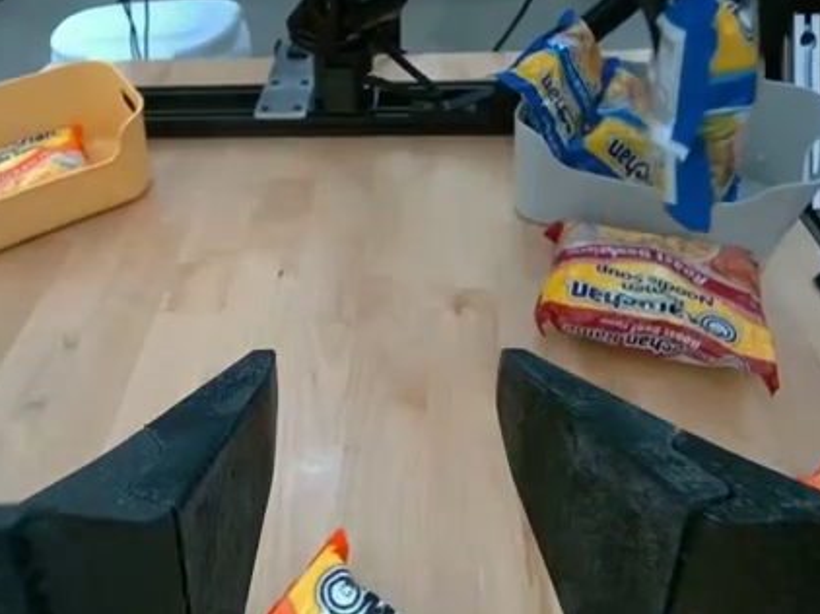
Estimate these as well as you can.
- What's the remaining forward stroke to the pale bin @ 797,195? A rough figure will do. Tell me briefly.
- 11 inches forward.
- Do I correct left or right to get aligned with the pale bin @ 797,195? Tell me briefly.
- Looks like right.
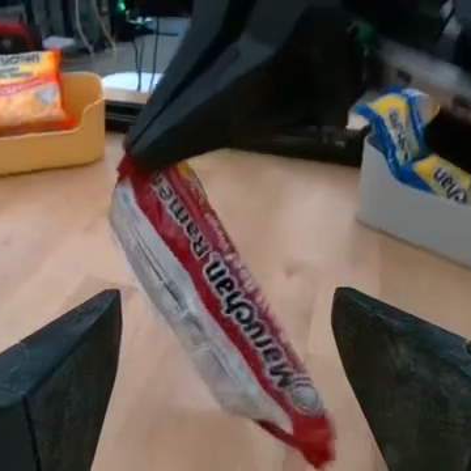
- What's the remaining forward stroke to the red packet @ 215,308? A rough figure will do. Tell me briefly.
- 2 inches forward.
